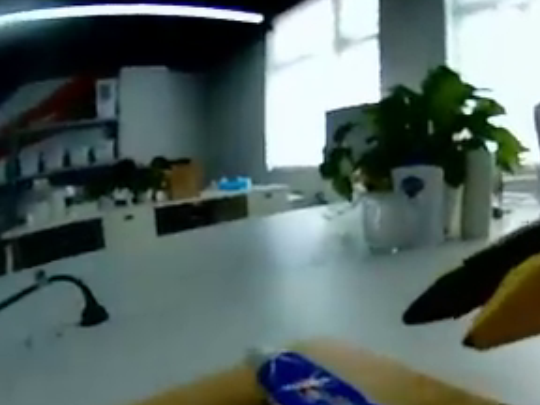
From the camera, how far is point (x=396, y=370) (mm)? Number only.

194

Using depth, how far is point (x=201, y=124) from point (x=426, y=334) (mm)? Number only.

5464

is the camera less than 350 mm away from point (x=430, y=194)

No.

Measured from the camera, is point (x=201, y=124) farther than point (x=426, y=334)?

Yes.

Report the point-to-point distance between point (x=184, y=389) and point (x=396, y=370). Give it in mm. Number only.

123

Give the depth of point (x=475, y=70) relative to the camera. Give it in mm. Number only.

2278

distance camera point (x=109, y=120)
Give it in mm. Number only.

4664

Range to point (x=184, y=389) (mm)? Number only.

205

